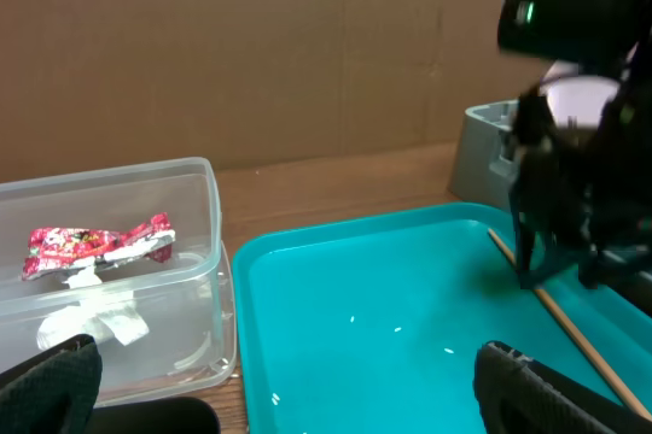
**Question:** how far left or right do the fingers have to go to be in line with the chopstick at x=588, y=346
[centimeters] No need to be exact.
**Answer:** Best guess: 22 cm right.

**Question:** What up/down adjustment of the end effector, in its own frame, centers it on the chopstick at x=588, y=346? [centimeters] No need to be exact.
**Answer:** The gripper should go 14 cm down.

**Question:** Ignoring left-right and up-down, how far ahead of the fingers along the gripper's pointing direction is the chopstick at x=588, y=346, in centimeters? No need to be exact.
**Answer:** I'd say 14 cm.

